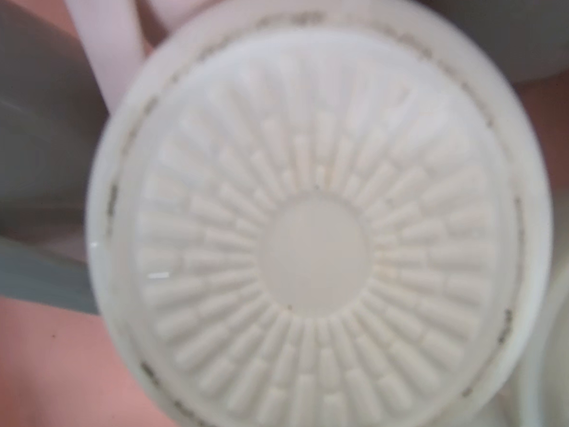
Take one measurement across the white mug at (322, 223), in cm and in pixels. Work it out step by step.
Real size ≈ 8.0 cm
Opposite edges: (164, 411), (474, 45)
Size in the image = sqrt((474 - 164)^2 + (411 - 45)^2) = 480 px
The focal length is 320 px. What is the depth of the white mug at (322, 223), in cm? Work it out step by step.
Distance from the camera = focal length * real size / size in the image = 320 * 8.0 / 480 = 5.3 cm
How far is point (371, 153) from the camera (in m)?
0.051
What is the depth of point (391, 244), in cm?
5.4
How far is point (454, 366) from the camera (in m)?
0.057
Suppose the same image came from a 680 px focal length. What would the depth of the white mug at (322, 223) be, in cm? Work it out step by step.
Distance from the camera = focal length * real size / size in the image = 680 * 8.0 / 480 = 11.3 cm
